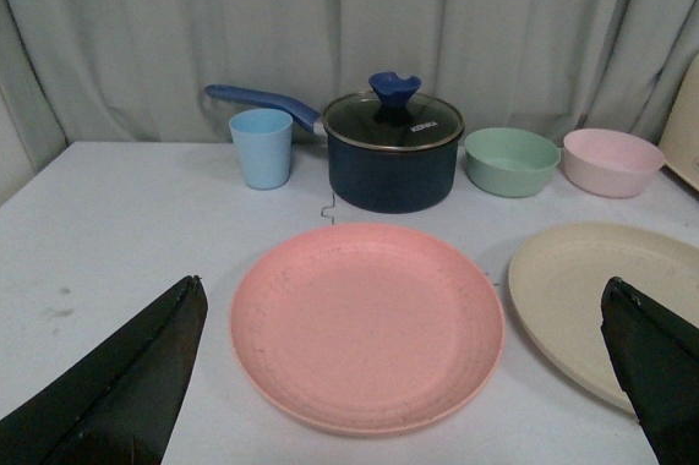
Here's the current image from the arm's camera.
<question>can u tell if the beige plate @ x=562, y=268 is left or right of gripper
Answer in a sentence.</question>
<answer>Compared with the jaws, the beige plate @ x=562, y=268 is off to the right.</answer>
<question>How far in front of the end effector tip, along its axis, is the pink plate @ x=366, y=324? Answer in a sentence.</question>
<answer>Depth-wise, along the approach, the pink plate @ x=366, y=324 lies in front of the fingers by 23.3cm.</answer>
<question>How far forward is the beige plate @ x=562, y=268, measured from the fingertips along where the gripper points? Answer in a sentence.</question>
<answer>The approach depth from the fingertips to the beige plate @ x=562, y=268 is about 29.0cm.</answer>
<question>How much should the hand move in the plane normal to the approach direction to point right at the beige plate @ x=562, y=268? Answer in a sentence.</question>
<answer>Aligning the claw with the beige plate @ x=562, y=268 in gripper coordinates takes 20.0cm to the right and 24.5cm down.</answer>
